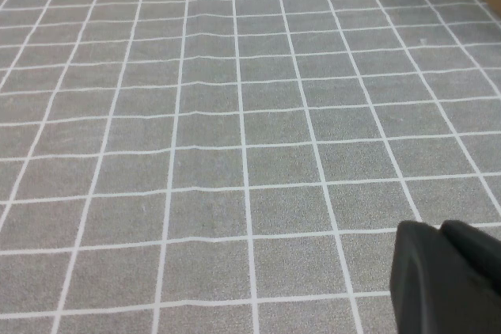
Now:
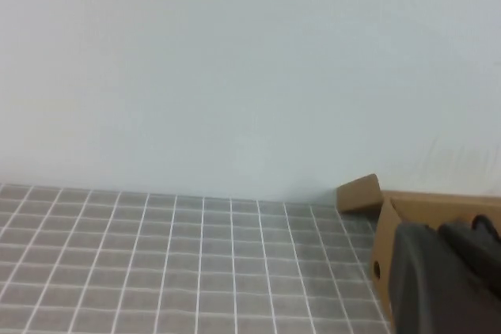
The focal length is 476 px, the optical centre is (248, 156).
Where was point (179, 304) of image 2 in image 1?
[198, 4]
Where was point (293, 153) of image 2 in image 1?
out of view
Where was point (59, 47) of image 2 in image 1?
out of view
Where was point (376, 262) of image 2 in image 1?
out of view
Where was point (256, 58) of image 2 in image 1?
out of view
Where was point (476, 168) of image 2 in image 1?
out of view
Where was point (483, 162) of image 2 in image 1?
out of view
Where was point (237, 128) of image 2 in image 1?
out of view
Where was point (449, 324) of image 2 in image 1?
on the gripper
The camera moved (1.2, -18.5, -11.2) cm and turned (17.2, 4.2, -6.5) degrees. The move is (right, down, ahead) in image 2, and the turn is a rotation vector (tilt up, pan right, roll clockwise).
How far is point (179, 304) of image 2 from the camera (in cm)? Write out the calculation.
Same point in image 1: (198, 4)
Lens distortion: small
Without the rotation = (198, 4) rotated by (-17.2, -4.2, 6.5) degrees = (175, 144)
Shift in y = 144 − 304 = -160 px
Pixels from centre = 144 − 156 = -12 px
Depth = (focal length × move down − pixels from centre × move ahead) / shift = (476 × (-18.5) − (-12) × (-11.2)) / (-160) = (-8806 − 134.4) / (-160) = -8940.4 / (-160) = 55.9 cm
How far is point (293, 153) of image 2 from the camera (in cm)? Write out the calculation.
Same point in image 1: out of view, so can't triangulate
Estimated depth ≈ 72.7 cm
